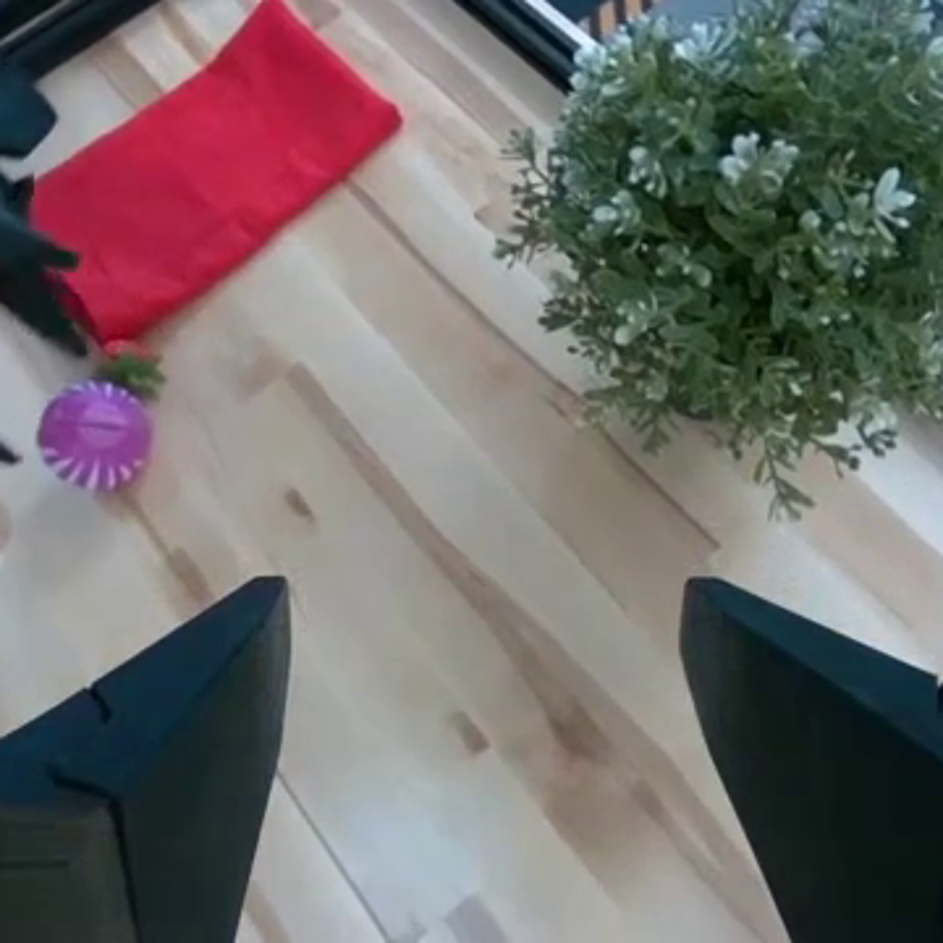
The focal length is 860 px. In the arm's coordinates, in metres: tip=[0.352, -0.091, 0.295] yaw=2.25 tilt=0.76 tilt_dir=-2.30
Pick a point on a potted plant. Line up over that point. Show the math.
Potted plant: pixel (787, 231)
Going straight down, the gripper lands at: (550, 762)
Offset right in the image ≈ 0.085 m
Offset up in the image ≈ 0.148 m
Image right, in the arm's axes = (cos(yaw), sin(yaw)) = (cos(2.25), sin(2.25)) = (-0.628, 0.778)
Image up, in the arm's axes = (-sin(yaw), cos(yaw)) = (-0.778, -0.628)
Move = offset right · image right + offset up · image up = 0.085 · (-0.628, 0.778) + 0.148 · (-0.778, -0.628) = (-0.169, -0.027) m
New position = tip + move = (0.352, -0.091) + (-0.169, -0.027) = (0.183, -0.118) m
Distance to move = √((-0.169)² + (-0.027)²) = 0.171 m
Lined up already (within 0.02 m)? 0.171 ≥ 0.02, so no
